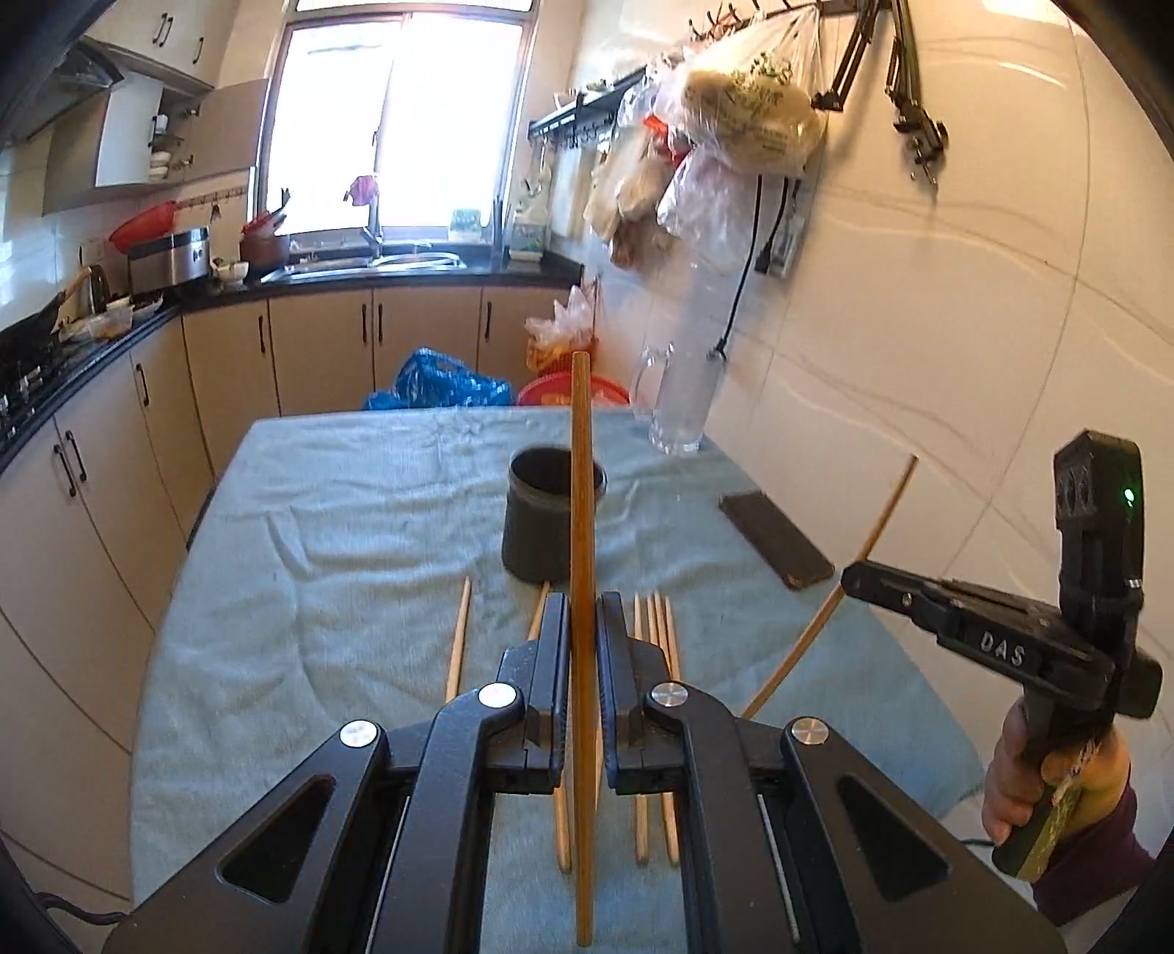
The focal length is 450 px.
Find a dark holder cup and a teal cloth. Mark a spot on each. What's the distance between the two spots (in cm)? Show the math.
Dark holder cup: at (536, 541), depth ≈ 37.1 cm
Teal cloth: at (340, 538), depth ≈ 39.3 cm
Difference across the image ≈ 19.8 cm
Depth difference = 39.3 - 37.1 = 2.2 cm
Total distance = sqrt(difference across the image^2 + depth difference^2) = sqrt(19.8^2 + 2.2^2) = 19.9 cm
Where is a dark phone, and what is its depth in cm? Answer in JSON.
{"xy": [760, 521], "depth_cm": 52.8}
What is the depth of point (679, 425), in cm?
64.0
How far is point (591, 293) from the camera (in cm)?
138.5
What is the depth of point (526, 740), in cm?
7.0
